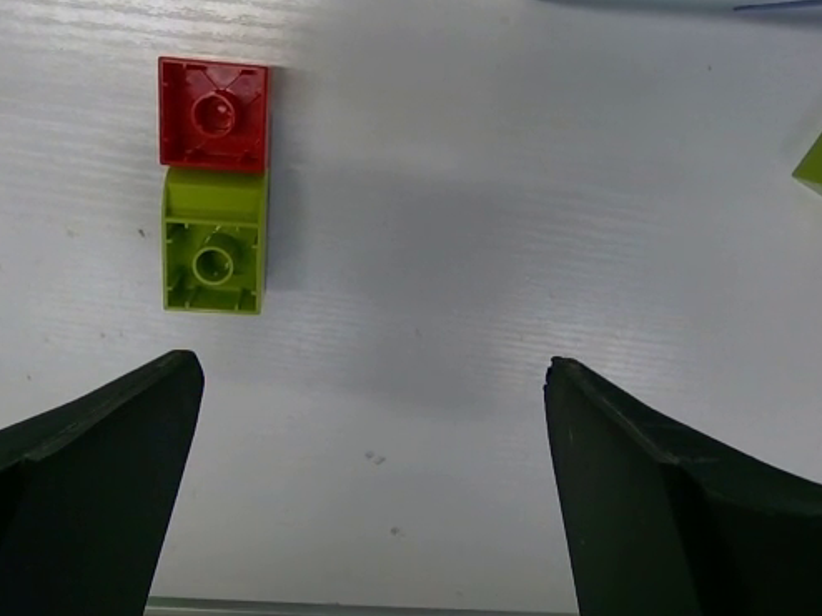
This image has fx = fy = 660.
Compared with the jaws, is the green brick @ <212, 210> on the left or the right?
Left for the green brick @ <212, 210>.

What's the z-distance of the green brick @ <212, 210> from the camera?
Close to 21 centimetres.

